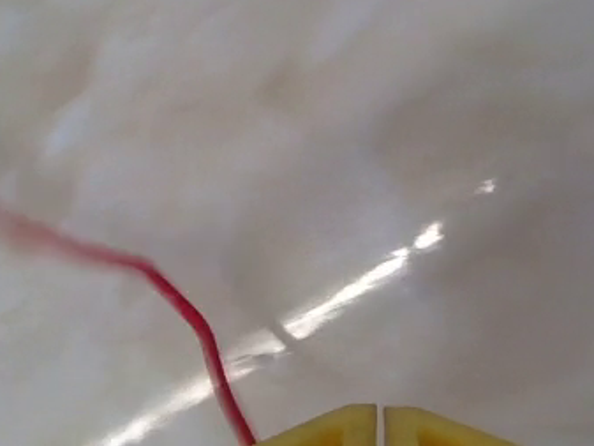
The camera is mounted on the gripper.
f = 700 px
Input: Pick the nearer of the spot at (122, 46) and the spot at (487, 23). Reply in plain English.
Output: Pretty sure it's the spot at (487, 23).
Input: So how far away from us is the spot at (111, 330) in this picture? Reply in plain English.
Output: Estimated at 16.2cm.
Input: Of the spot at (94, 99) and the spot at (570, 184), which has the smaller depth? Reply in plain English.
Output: Going with the spot at (570, 184).
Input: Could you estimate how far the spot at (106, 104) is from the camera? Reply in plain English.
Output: It's 15.8cm away.
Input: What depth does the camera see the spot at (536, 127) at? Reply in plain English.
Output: Roughly 12.8cm from the viewpoint.
